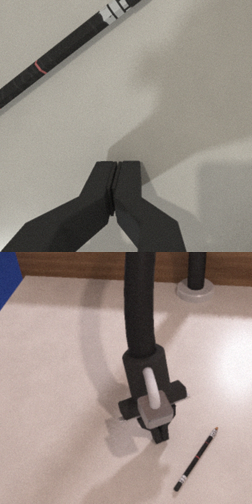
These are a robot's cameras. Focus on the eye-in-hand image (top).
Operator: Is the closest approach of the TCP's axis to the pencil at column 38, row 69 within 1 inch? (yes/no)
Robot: No
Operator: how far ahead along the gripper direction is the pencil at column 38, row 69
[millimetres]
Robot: 12 millimetres or so.
